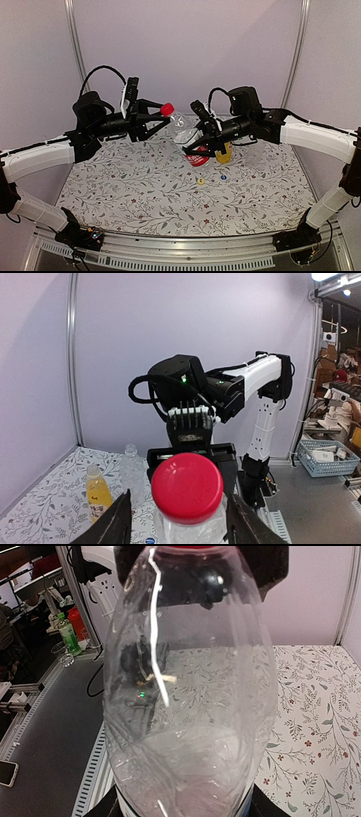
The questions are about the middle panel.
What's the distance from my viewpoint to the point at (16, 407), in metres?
0.482m
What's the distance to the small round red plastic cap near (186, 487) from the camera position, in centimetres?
7.6cm
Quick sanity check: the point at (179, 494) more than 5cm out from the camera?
Yes
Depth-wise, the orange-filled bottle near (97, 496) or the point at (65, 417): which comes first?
The orange-filled bottle near (97, 496)
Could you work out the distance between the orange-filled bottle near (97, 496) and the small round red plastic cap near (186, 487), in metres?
0.363m
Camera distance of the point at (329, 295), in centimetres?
45.7cm
